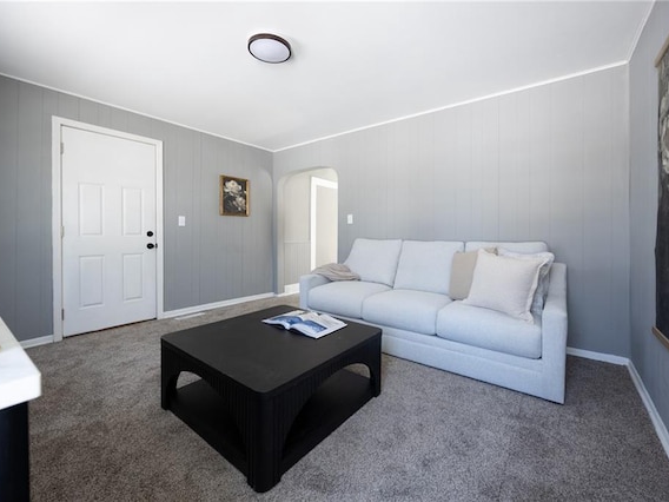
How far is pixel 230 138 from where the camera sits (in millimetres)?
4181

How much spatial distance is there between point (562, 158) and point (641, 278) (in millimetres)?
1097

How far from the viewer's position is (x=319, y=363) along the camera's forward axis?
4.73 feet

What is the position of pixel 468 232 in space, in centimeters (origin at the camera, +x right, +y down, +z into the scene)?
(130, -18, 299)

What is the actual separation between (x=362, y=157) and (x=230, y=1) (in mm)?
2254

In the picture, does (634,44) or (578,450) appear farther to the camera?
(634,44)

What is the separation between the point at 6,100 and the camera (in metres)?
2.61

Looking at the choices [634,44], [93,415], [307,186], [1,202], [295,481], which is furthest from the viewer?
[307,186]

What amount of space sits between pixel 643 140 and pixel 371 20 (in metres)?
1.84

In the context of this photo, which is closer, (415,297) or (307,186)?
(415,297)

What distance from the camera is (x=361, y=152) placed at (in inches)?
150

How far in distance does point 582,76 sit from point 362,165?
2157 millimetres

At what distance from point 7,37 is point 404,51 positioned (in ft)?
8.74

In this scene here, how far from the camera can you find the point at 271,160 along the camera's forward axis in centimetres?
478

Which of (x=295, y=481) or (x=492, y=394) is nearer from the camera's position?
(x=295, y=481)

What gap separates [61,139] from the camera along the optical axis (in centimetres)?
289

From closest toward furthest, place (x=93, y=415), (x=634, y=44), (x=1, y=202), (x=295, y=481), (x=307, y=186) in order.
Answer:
(x=295, y=481), (x=93, y=415), (x=634, y=44), (x=1, y=202), (x=307, y=186)

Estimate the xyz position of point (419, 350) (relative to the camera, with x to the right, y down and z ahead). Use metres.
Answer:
(0.64, 0.74, 2.30)

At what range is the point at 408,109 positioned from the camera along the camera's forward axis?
3.18 m

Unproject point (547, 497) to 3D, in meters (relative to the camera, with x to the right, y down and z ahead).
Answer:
(0.81, 0.94, 1.17)

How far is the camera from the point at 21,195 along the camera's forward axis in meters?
2.71

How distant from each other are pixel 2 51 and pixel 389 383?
3.58 meters

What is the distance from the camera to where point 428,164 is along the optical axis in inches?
128
